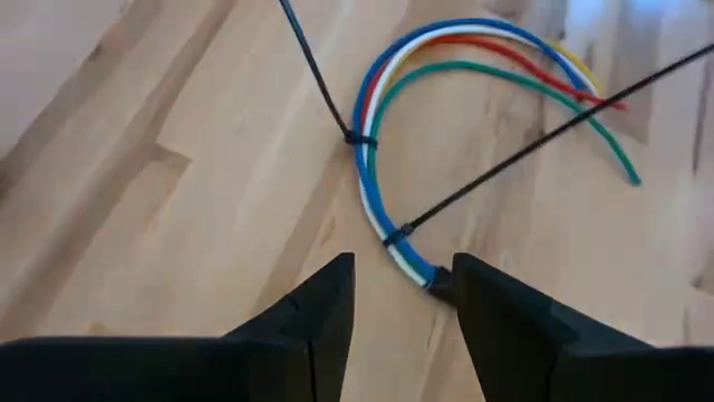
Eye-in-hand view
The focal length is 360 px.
Range to the spot at pixel (291,143)?
=> 230 millimeters
Need to know the nearer one: the spot at pixel (314,210) or the spot at pixel (596,59).
=> The spot at pixel (314,210)
Find which of the spot at pixel (654,142) and the spot at pixel (208,44) lies farther from the camera.
=> The spot at pixel (654,142)
For this image, determine the depth of the spot at pixel (243,179).
=> 216 millimeters
